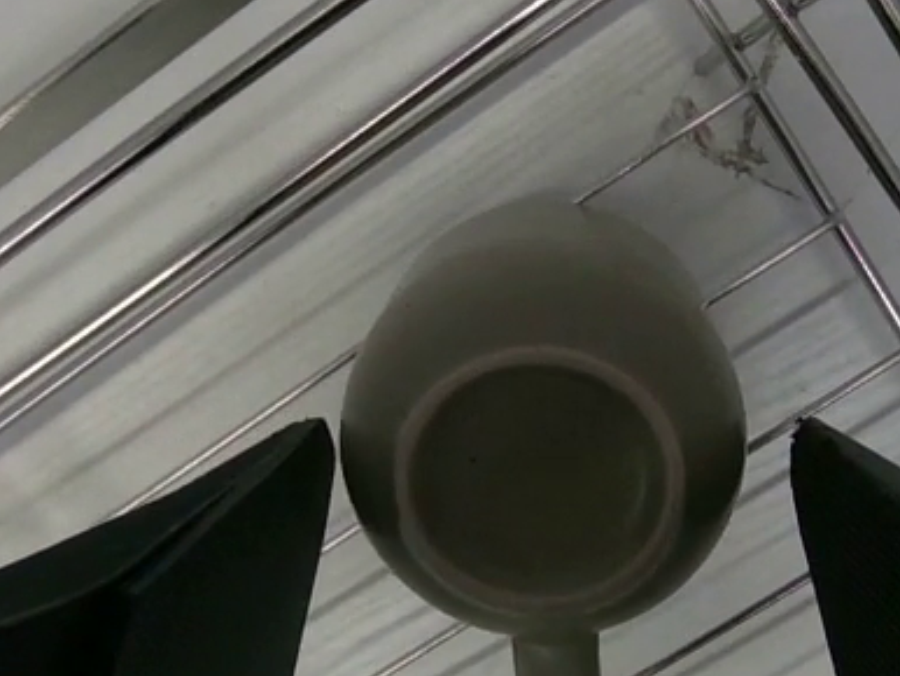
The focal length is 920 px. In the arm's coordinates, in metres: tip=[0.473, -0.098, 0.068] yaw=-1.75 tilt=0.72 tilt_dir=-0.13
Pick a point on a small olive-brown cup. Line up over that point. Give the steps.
Small olive-brown cup: pixel (546, 439)
Spot straight below the gripper: (555, 423)
Gap right in the picture ≈ 0.000 m
Gap up in the picture ≈ 0.005 m
Picture right, in the arm's axes = (cos(yaw), sin(yaw)) = (cos(-1.75), sin(-1.75)) = (-0.178, -0.984)
Picture up, in the arm's axes = (-sin(yaw), cos(yaw)) = (0.984, -0.178)
Move = gap right * picture right + gap up * picture up = 0.000 * (-0.178, -0.984) + 0.005 * (0.984, -0.178) = (0.005, -0.001) m
Target = tip + move = (0.473, -0.098) + (0.005, -0.001) = (0.478, -0.099) m
Length of the move = sqrt(0.005^2 + (-0.001)^2) = 0.005 m
Lined up already (within 0.02 m)? 0.005 < 0.02, so yes
